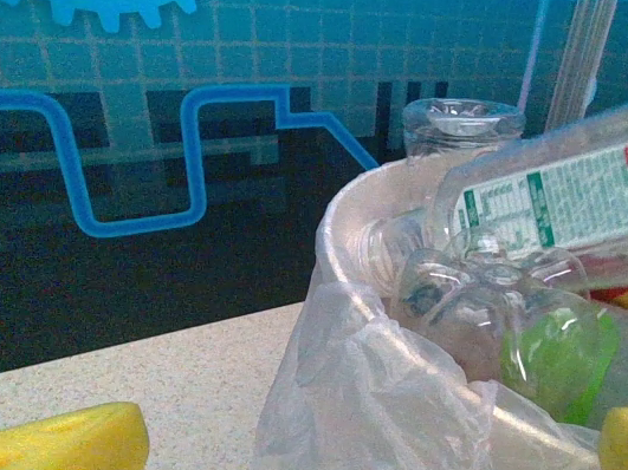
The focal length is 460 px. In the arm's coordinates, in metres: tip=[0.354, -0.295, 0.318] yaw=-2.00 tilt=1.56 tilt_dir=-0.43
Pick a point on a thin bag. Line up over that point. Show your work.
Thin bag: at (366, 431)
Spot straight below the gripper: below the image
Error right in the image ≈ 0.000 m
Error up in the image ≈ 0.014 m
Image right, in the arm's axes = (cos(yaw), sin(yaw)) = (cos(-2.00), sin(-2.00)) = (-0.416, -0.909)
Image up, in the arm's axes = (-sin(yaw), cos(yaw)) = (0.909, -0.416)
Move = error right × image right + error up × image up = 0.000 × (-0.416, -0.909) + 0.014 × (0.909, -0.416) = (0.013, -0.006) m
Goal = tip + move = (0.354, -0.295) + (0.013, -0.006) = (0.367, -0.301) m
Distance to move = √(0.013² + (-0.006)²) = 0.014 m
Lined up to begin with (within 0.02 m)? 0.014 < 0.02, so yes
